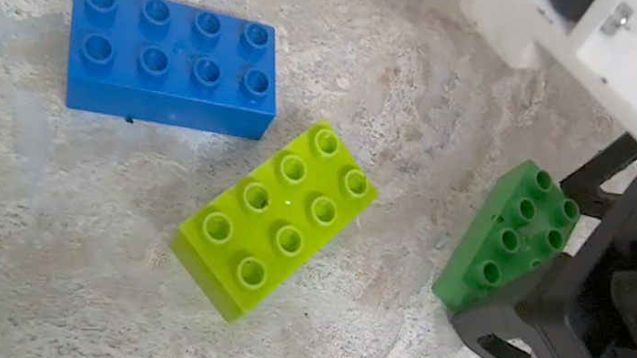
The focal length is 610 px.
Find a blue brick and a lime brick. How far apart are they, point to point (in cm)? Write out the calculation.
Blue brick: pixel (176, 64), depth ~ 18.7 cm
Lime brick: pixel (279, 216), depth ~ 19.0 cm
Gap across the image ~ 5.4 cm
Depth gap = 19.0 - 18.7 = 0.3 cm
Straight-line distance = sqrt(gap across the image**2 + depth gap**2) = sqrt(5.4**2 + 0.3**2) = 5.4 cm
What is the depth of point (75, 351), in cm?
17.4
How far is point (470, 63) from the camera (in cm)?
26.5
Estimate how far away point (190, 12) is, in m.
0.193
